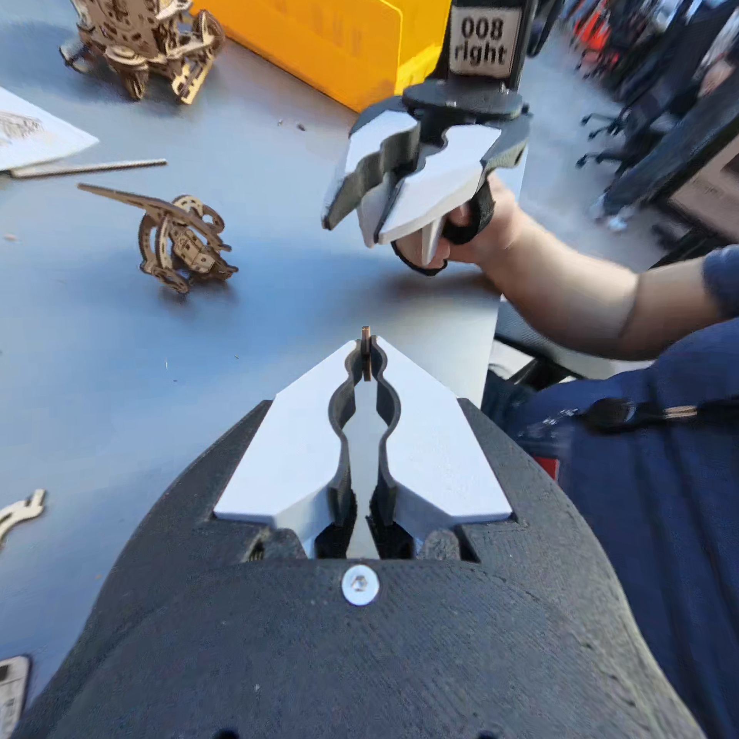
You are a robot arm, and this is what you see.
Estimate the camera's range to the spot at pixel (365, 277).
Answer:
269 millimeters.
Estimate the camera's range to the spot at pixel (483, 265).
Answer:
295 millimeters.
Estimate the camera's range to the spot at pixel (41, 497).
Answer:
138 millimeters.
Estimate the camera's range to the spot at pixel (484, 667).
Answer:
42 millimeters.
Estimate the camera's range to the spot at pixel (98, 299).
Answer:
191 millimeters.
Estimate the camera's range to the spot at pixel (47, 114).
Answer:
247 millimeters.
